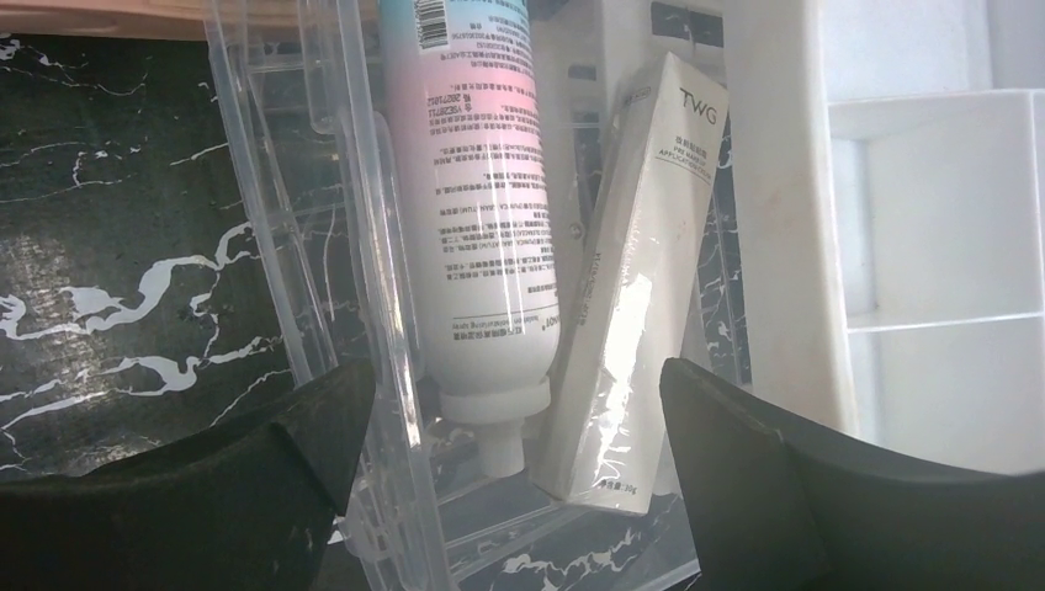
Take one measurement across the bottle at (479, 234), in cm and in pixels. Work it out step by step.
Physical span ≈ 4.3 cm
Opposite edges: (405, 243), (549, 227)
Apparent span = √((549 - 405)² + (243 - 227)²) = 145 px
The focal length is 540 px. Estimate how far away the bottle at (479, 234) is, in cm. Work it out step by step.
Depth = focal length · physical span / apparent span = 540 · 4.3 / 145 = 16.0 cm
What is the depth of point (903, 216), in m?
0.19
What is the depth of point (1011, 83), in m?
0.23
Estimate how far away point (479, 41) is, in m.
0.14
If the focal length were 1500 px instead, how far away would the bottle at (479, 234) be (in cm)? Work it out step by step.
Depth = focal length · physical span / apparent span = 1500 · 4.3 / 145 = 44.5 cm
